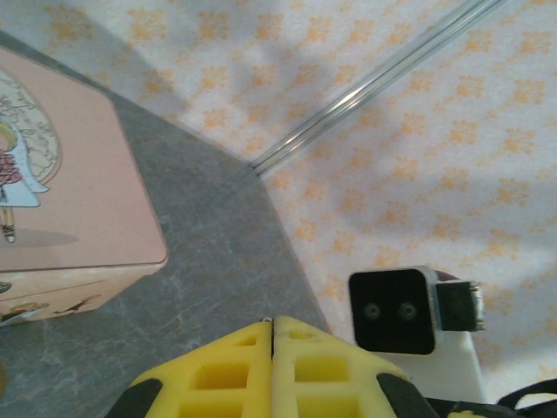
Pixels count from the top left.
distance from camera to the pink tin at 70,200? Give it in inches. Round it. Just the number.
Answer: 9
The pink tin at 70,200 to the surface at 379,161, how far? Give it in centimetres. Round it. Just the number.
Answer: 62
